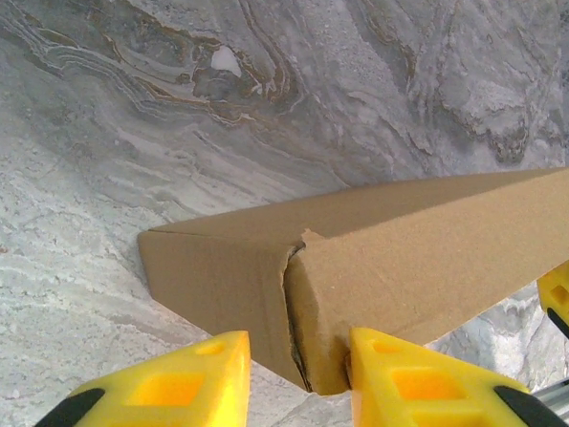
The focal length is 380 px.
is the camera less than 400 mm away from point (5, 178)
Format: JSON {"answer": true}
is the camera less than 400 mm away from point (328, 77)
Format: JSON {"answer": true}
is the camera less than 250 mm away from point (472, 63)
Format: JSON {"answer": false}
is the camera less than 400 mm away from point (56, 256)
Format: JSON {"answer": true}
is the camera less than 170 mm away from point (236, 177)
Format: JSON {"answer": false}
